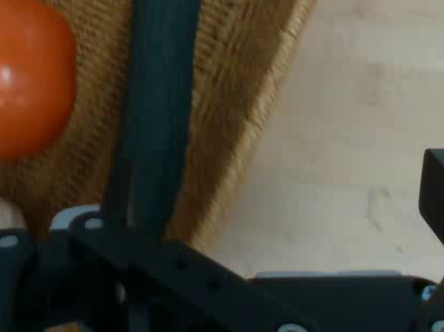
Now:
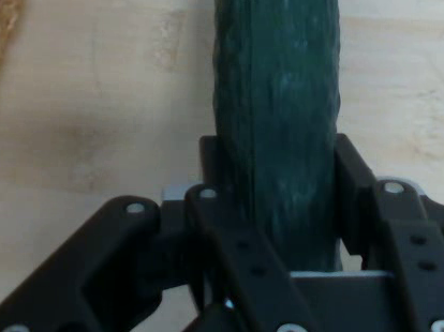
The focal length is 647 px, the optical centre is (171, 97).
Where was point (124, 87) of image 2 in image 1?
[339, 111]
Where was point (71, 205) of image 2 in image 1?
[298, 187]
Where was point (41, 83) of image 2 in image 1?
[278, 103]
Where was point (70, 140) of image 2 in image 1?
[298, 144]
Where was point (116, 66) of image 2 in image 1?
[333, 97]
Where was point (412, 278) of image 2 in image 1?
on the gripper
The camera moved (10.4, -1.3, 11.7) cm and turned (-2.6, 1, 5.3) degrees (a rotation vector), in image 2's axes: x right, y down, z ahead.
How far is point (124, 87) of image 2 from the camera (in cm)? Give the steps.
In image 1: (339, 111)
Lens distortion: small
Without the rotation = (339, 111) rotated by (2.6, -1, -5.3) degrees = (326, 67)
Disparity in x = 326 - 124 = 202 px
Pixels from centre = 326 - 171 = 155 px
Depth = (focal length × move right - pixels from centre × move ahead) / disparity = (647 × 10.4 - 155 × 11.7) / 202 = (6728.8 - 1813.5) / 202 = 4915.3 / 202 = 24.3 cm
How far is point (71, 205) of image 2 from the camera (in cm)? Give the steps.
In image 1: (298, 187)
Lens distortion: small
Without the rotation = (298, 187) rotated by (2.6, -1, -5.3) degrees = (292, 146)
Disparity in x = 292 - 71 = 221 px
Pixels from centre = 292 - 171 = 121 px
Depth = (focal length × move right - pixels from centre × move ahead) / disparity = (647 × 10.4 - 121 × 11.7) / 221 = (6728.8 - 1415.7) / 221 = 5313.1 / 221 = 24.0 cm
